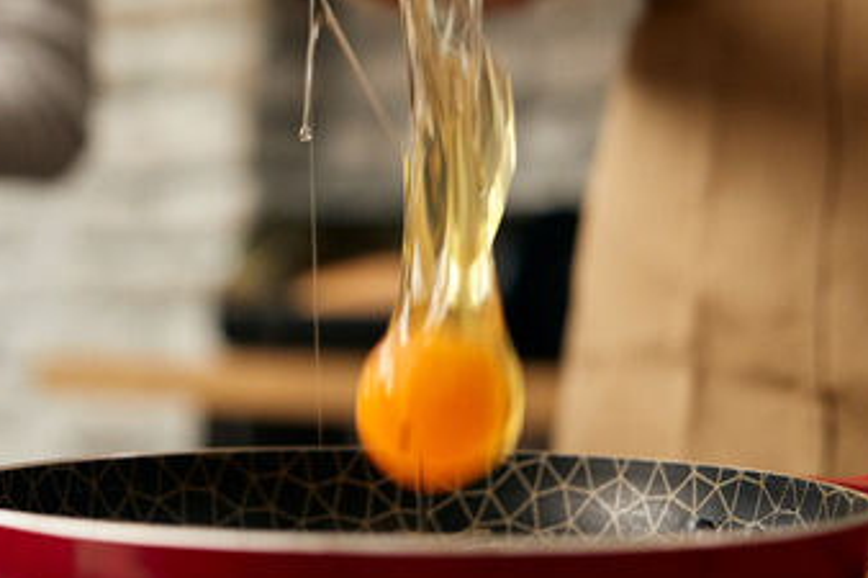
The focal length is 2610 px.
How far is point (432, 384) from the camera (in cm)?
73.9
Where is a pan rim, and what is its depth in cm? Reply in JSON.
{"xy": [376, 540], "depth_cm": 59.2}
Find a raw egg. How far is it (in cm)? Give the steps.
Location: (440, 407)
Opposite edges: (368, 455), (512, 353)
Span in the image = sqrt((512 - 368)^2 + (455 - 353)^2) = 176 px
Actual span ≈ 5.0 cm
Depth = focal length * actual span / span in the image = 2610 * 5.0 / 176 = 74.1 cm
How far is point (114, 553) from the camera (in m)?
0.60
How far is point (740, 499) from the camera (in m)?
0.74
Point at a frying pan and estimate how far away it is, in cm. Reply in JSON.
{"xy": [455, 571], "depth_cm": 58.4}
